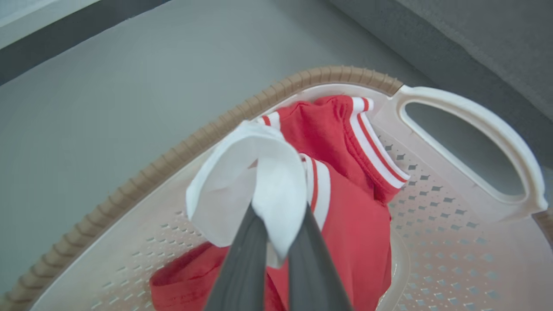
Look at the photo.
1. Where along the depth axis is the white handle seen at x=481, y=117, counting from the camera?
It's about 12.0 centimeters away.
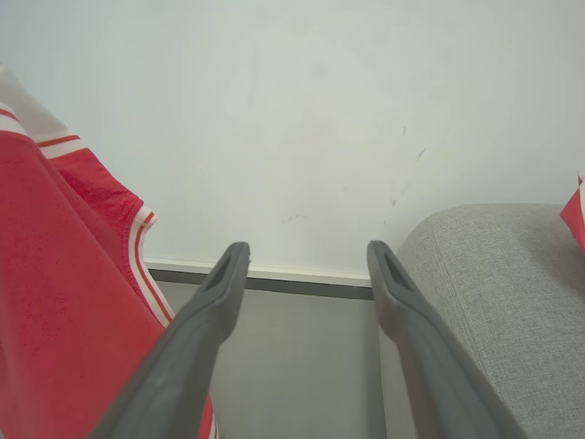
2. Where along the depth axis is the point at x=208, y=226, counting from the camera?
It's about 63.5 centimeters away.
